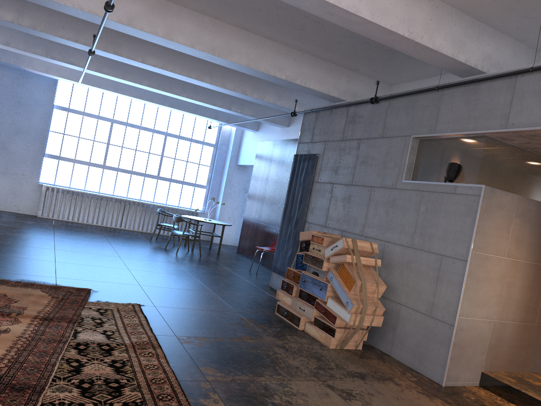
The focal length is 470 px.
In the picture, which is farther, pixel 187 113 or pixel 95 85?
pixel 187 113

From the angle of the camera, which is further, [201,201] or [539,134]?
[201,201]

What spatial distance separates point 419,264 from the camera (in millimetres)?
5482

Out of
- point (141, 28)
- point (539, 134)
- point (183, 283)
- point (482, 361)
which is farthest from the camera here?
point (183, 283)

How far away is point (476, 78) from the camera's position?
17.0 feet

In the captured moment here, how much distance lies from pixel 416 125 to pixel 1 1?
6409 millimetres

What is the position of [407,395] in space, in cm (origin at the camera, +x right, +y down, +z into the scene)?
(110, 172, 441)

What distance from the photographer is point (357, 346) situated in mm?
5604

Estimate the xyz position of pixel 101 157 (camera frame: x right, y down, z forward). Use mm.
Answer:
(-5322, -1557, 13152)

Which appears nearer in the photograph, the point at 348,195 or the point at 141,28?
the point at 141,28

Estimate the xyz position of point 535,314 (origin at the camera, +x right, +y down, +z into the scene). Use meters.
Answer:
(2.88, 1.19, 5.48)

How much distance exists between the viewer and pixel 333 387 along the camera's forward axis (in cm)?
425

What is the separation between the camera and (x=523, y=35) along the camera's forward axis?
5.35 meters

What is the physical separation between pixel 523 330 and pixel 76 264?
6.37 metres

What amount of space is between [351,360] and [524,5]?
161 inches

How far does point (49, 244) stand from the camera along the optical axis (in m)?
8.60

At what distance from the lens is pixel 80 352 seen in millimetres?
3866

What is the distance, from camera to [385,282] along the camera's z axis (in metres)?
5.96

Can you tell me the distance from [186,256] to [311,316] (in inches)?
205

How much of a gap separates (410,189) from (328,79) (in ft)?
9.11

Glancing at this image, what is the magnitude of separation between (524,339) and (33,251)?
736 cm

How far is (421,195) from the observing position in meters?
5.65

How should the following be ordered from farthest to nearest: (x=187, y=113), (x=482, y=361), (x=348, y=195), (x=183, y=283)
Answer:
(x=187, y=113), (x=183, y=283), (x=348, y=195), (x=482, y=361)
